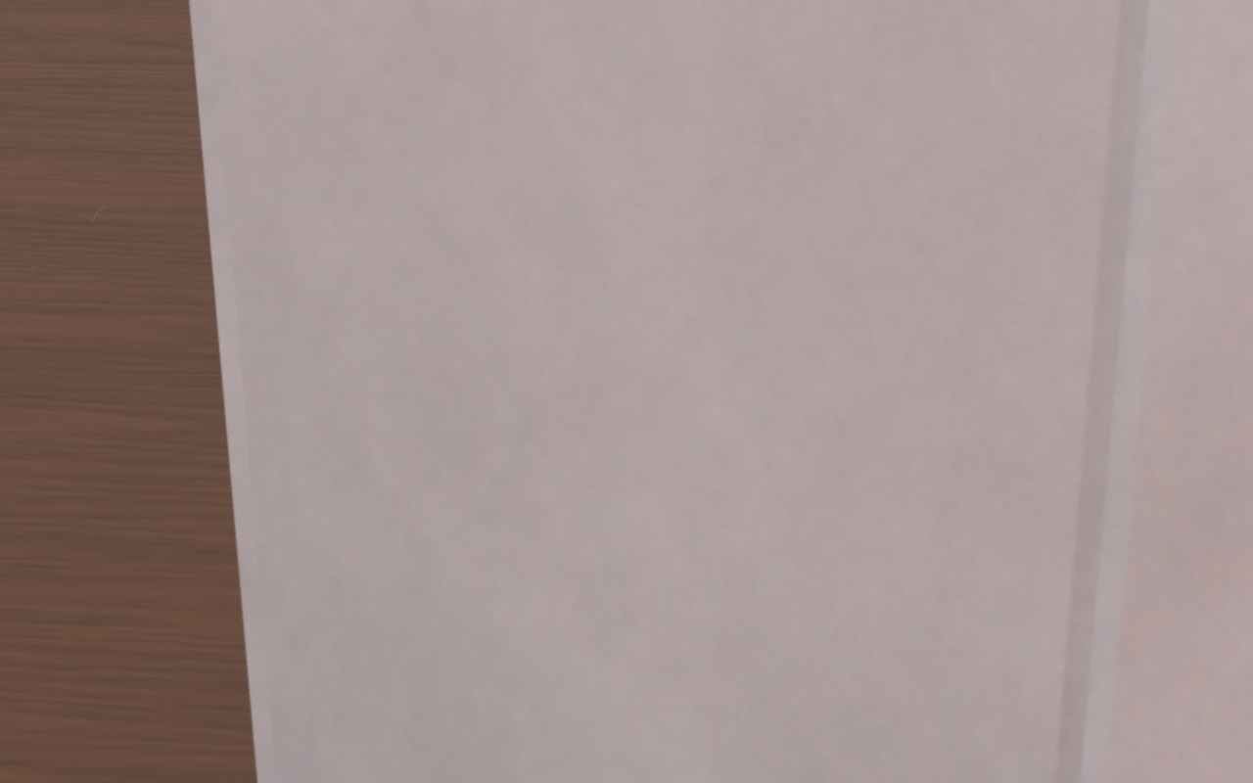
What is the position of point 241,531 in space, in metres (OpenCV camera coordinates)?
(-0.062, 0.023, 0.427)

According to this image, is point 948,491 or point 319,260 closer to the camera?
point 948,491

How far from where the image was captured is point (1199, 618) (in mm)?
302

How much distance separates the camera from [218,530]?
20.97 inches

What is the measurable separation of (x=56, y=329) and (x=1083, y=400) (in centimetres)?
38.6

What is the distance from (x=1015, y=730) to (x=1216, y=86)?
0.258 feet

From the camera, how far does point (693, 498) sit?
0.329 m

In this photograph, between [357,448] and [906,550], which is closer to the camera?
[906,550]

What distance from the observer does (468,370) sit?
355 mm

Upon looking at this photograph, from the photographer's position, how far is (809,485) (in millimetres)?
312

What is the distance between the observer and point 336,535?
0.394 metres

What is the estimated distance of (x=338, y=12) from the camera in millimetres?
350

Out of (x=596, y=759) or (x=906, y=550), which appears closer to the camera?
(x=906, y=550)

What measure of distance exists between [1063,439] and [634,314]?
6.6 cm

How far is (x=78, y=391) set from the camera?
23.15 inches

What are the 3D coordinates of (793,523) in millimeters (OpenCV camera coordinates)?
(20, 16, 316)

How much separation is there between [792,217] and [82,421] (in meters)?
0.310

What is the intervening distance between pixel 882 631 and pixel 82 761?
200mm

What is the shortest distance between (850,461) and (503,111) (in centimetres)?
6.5

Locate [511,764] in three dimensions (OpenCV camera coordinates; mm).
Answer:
(-17, 54, 379)

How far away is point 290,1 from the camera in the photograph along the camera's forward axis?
1.171ft
